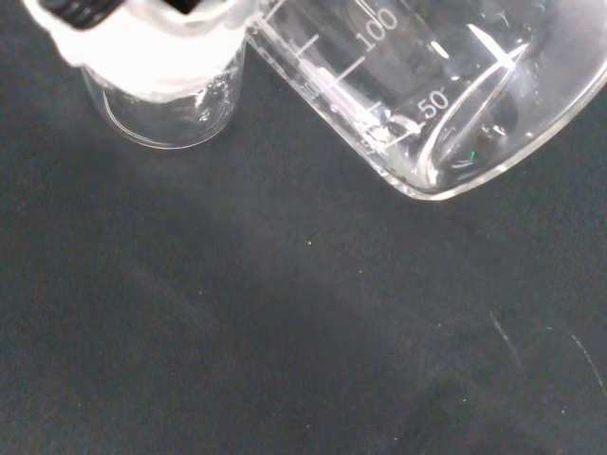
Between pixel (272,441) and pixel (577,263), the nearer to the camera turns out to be pixel (272,441).
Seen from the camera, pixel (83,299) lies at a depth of 21.7 cm.
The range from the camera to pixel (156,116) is 22.1 cm.
